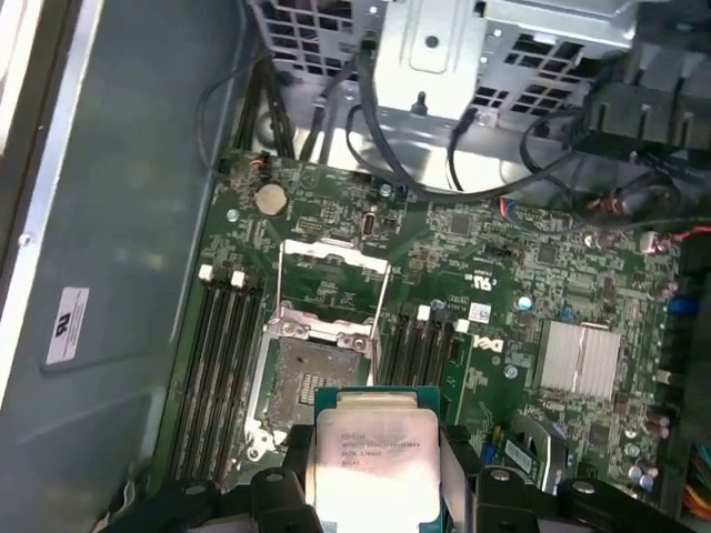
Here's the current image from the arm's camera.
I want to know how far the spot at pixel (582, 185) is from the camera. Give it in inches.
about 11.7 inches
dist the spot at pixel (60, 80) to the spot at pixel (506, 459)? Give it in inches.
about 10.4 inches
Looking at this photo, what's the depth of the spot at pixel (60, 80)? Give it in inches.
about 5.5 inches
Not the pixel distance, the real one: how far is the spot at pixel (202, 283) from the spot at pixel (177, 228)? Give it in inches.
about 1.5 inches
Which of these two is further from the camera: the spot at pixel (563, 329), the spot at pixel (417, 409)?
the spot at pixel (563, 329)
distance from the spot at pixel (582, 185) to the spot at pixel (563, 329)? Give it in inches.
about 4.0 inches
